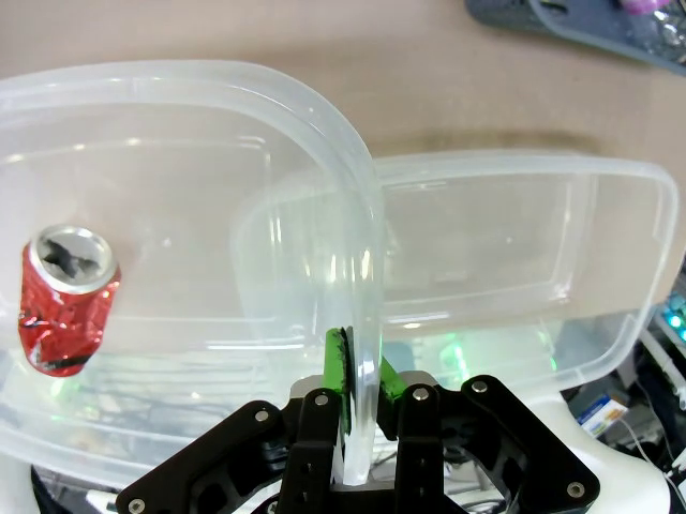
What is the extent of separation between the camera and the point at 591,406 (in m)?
1.260

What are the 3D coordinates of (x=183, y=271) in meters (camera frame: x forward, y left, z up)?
(0.340, 0.148, -0.006)

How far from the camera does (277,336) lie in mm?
386

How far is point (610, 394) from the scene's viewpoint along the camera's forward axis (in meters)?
1.210

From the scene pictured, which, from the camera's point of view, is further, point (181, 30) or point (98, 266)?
point (98, 266)

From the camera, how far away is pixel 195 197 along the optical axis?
306mm

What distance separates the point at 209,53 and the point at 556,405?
51.8 centimetres

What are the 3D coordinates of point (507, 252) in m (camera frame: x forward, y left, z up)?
(0.346, -0.155, 0.012)

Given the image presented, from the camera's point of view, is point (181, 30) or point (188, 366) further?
point (188, 366)

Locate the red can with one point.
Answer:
[65, 299]

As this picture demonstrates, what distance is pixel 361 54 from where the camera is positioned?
0.257 m

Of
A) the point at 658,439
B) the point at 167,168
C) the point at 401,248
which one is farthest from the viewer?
the point at 658,439

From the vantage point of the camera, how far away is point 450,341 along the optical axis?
39.9 centimetres

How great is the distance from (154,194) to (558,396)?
0.506 metres

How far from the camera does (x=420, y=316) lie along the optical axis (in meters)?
0.381

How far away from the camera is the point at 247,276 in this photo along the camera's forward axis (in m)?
0.348

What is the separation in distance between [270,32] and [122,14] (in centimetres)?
12.5

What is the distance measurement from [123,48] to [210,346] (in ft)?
0.985
